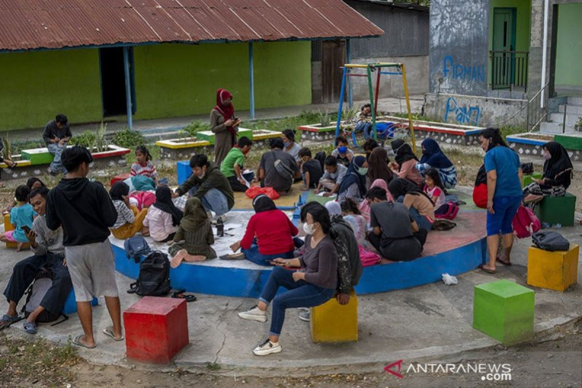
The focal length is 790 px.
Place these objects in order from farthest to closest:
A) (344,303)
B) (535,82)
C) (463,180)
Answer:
(535,82) > (463,180) > (344,303)

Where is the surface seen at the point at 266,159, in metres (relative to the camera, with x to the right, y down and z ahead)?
(-0.38, -0.54, 12.38)

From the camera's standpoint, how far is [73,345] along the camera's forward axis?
7480 millimetres

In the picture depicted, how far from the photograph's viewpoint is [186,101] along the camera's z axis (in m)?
23.5

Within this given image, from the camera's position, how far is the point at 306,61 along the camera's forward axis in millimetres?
26203

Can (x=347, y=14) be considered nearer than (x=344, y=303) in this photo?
No

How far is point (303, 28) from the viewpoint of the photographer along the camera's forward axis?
72.1 feet

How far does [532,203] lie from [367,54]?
18.4 meters

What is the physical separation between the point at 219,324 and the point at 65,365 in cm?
152

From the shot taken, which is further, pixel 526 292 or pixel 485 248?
pixel 485 248

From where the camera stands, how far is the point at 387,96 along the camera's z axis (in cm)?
2980

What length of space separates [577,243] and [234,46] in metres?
16.0

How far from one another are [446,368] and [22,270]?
4.25 meters

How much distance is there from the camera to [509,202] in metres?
8.91

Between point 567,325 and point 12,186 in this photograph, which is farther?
point 12,186

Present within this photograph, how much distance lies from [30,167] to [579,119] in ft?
38.3

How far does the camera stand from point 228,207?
34.3ft

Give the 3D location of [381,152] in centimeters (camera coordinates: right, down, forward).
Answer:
(122, -57, 1064)

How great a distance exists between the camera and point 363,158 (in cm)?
1095

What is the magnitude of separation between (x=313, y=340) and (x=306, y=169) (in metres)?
5.41

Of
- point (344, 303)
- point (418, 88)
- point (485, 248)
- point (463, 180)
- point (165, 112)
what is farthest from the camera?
point (418, 88)

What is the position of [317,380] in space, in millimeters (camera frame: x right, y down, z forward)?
(224, 1587, 6699)

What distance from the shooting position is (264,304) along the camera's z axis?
295 inches
